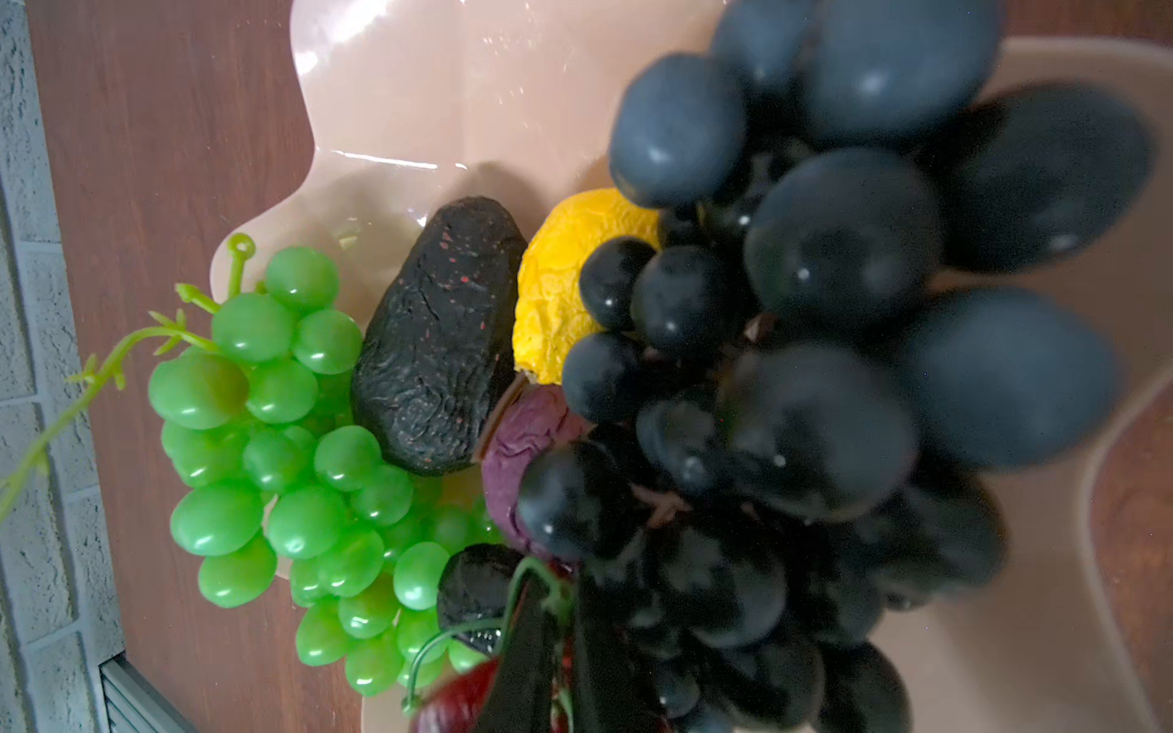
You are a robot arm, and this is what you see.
To grasp the rough dark avocado @ (434, 372), what opening width is needed?
Answer:
0.046 m
The rough dark avocado @ (434, 372) — depth?
Answer:
0.124 m
How much is the distance from the fruit bowl @ (462, 98) to the rough dark avocado @ (434, 372)?
Answer:
0.081 m
Need to know how long the rough dark avocado @ (434, 372) is before moving on.
Answer:
0.083 m
